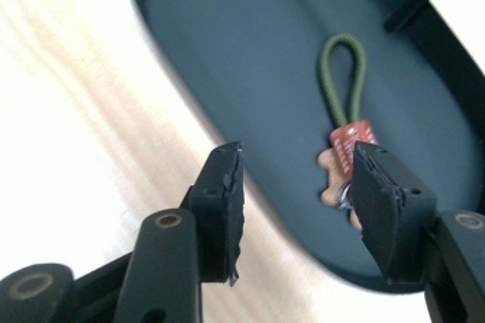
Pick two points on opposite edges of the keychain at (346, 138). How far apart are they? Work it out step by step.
Physical size ≈ 12.0 cm
Edge pixels: (345, 209), (348, 34)
Size in pixels = √((348 - 345)² + (209 - 34)²) = 175 px
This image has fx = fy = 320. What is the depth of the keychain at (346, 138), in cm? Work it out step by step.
Depth = focal length · physical size / size in pixels = 320 · 12.0 / 175 = 21.9 cm
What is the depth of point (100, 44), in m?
0.209
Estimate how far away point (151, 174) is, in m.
0.205
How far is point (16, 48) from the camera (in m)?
0.205
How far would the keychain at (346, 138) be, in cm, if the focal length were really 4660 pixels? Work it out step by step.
Depth = focal length · physical size / size in pixels = 4660 · 12.0 / 175 = 319.5 cm
